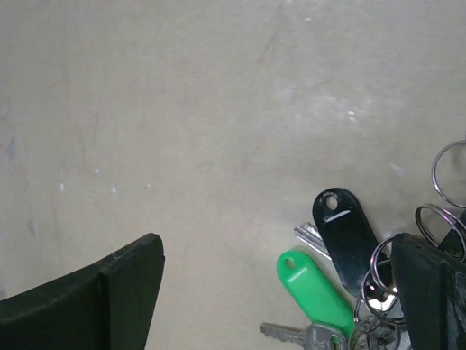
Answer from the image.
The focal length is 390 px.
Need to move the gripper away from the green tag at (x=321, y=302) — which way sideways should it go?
left
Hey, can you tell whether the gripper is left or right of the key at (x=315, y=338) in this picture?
left
